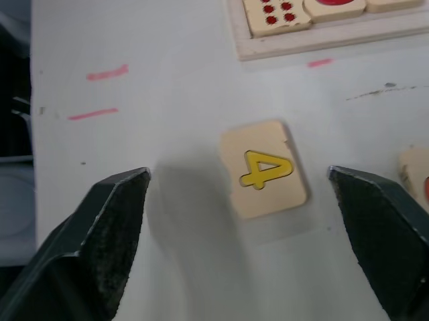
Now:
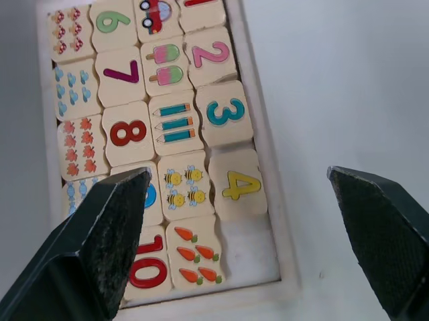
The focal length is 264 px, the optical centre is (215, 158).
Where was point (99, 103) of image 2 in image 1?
out of view
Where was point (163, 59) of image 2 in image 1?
out of view
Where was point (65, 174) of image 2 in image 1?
out of view
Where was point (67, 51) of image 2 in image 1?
out of view
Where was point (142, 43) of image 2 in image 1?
out of view
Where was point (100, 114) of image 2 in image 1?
out of view
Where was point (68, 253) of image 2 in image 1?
on the gripper
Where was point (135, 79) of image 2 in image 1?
out of view
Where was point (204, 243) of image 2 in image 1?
out of view
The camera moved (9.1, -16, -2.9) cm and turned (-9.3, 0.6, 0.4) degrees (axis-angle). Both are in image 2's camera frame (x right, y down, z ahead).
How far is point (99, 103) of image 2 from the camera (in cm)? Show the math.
In image 1: out of view, so can't triangulate
Depth by eye ≈ 15.3 cm
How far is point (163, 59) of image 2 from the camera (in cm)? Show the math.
In image 1: out of view, so can't triangulate
Depth by eye ≈ 15.4 cm
